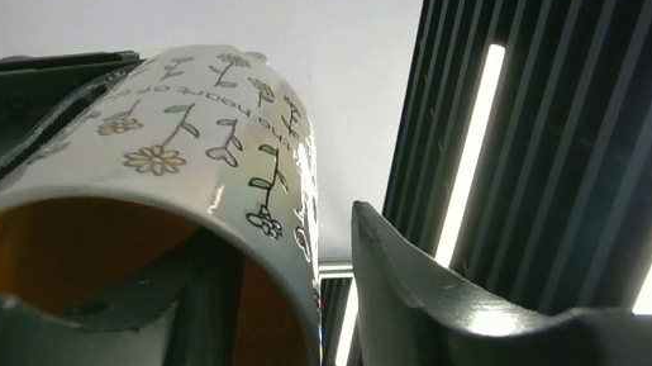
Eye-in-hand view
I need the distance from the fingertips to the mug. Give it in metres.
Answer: Around 0.043 metres to the mug.
